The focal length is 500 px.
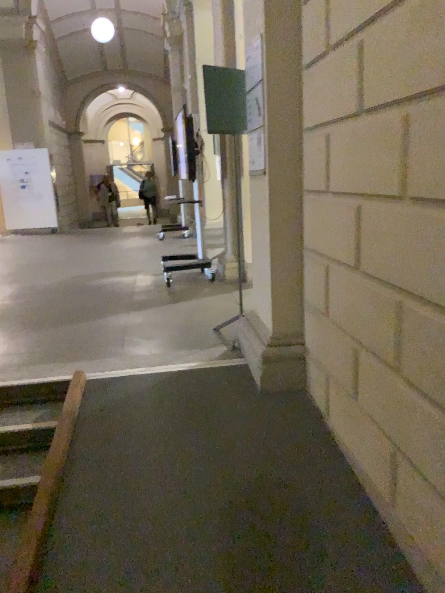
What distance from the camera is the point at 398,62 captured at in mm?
1438

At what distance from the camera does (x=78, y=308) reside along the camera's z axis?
4.58 m

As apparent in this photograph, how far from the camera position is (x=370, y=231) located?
173 centimetres

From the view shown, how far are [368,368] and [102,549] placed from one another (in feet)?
3.80

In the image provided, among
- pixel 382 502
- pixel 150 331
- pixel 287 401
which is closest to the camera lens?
pixel 382 502

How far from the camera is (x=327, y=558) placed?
5.52 ft

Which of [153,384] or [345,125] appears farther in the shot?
[153,384]

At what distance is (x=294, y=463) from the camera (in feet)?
7.09

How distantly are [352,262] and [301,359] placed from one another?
954mm

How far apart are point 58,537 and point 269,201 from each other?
1.78m

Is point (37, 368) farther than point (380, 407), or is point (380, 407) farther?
point (37, 368)

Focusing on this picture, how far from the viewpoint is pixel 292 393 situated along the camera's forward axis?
8.91 ft

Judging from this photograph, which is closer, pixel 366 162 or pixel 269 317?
pixel 366 162

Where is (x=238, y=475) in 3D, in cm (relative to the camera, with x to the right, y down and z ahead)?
(7, 78, 210)

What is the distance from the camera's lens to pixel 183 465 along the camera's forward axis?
2178 millimetres

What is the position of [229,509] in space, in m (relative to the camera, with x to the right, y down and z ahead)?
(0.03, 0.85, 1.91)

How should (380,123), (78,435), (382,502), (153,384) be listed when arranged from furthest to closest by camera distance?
1. (153,384)
2. (78,435)
3. (382,502)
4. (380,123)

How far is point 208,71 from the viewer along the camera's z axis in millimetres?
3174

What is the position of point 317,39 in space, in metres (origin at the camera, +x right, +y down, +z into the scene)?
(0.40, -1.05, 2.08)

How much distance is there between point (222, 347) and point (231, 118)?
155 cm

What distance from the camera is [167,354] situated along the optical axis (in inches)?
132

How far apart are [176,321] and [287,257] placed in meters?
1.65

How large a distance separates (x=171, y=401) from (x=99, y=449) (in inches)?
20.7
